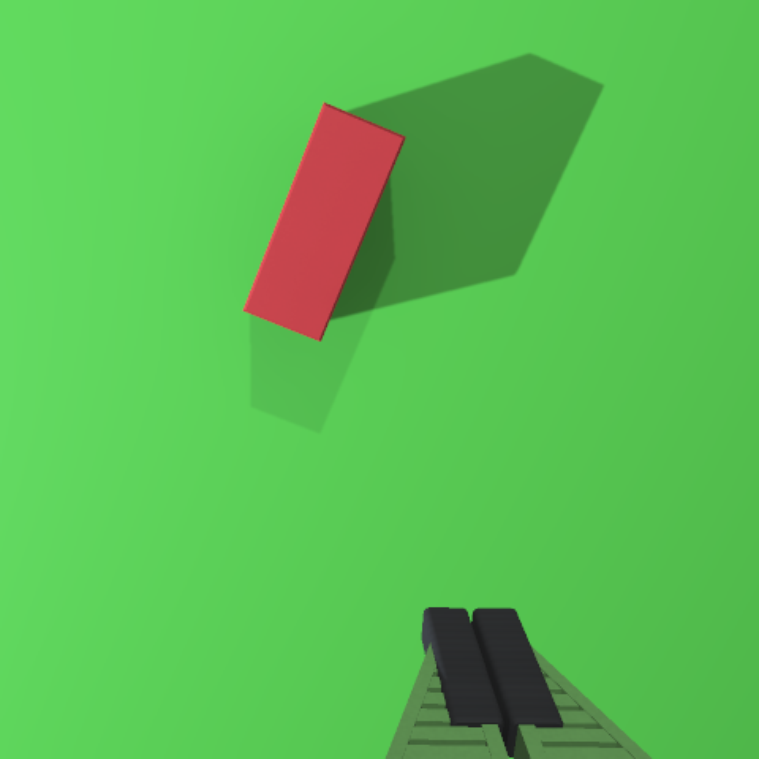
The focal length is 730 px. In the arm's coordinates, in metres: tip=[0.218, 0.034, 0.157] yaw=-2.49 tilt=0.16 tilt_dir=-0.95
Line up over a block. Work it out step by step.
Block: pixel (323, 222)
Where the gripper would land: (387, 438)
Gap right in the image ≈ -0.024 m
Gap up in the image ≈ 0.071 m
Image right, in the arm's axes = (cos(yaw), sin(yaw)) = (cos(-2.49), sin(-2.49)) = (-0.795, -0.606)
Image up, in the arm's axes = (-sin(yaw), cos(yaw)) = (0.606, -0.795)
Move = gap right × image right + gap up × image up = -0.024 × (-0.795, -0.606) + 0.071 × (0.606, -0.795) = (0.062, -0.042) m
Target = tip + move = (0.218, 0.034) + (0.062, -0.042) = (0.280, -0.008) m
Length of the move = √(0.062² + (-0.042)²) = 0.075 m
Lined up before the move (within 0.02 m)? 0.075 ≥ 0.02, so no
